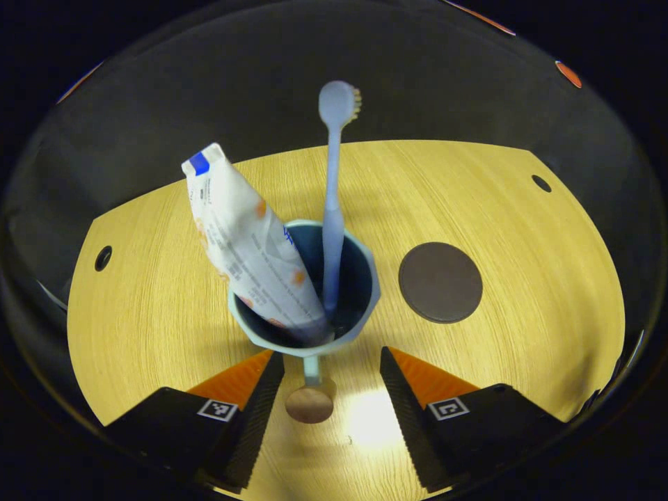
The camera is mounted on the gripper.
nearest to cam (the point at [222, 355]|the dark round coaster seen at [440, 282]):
point at [222, 355]
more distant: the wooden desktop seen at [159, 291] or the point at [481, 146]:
point at [481, 146]
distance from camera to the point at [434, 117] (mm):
285
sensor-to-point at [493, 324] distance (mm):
184
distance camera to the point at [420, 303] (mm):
200
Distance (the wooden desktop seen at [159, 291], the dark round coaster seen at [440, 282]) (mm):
326
